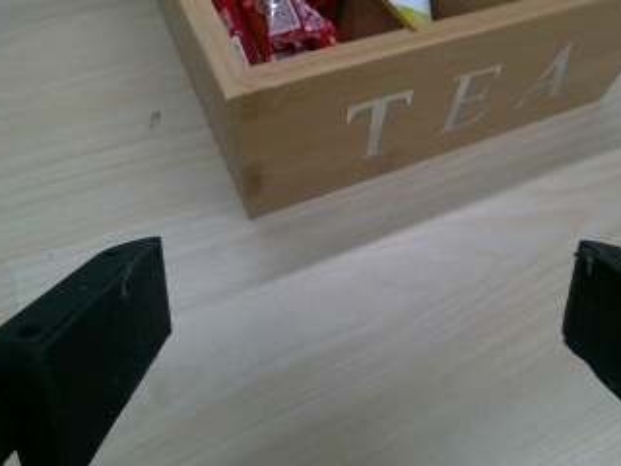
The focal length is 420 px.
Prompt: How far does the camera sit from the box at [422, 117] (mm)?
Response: Roughly 195 mm.

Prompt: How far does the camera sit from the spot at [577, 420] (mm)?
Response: Roughly 157 mm.

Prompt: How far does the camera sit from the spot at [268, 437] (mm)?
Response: Roughly 155 mm.

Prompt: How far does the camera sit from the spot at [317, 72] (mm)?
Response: Roughly 151 mm.

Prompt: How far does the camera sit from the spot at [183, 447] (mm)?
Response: Roughly 154 mm.

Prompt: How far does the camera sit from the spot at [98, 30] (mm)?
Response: Roughly 286 mm.

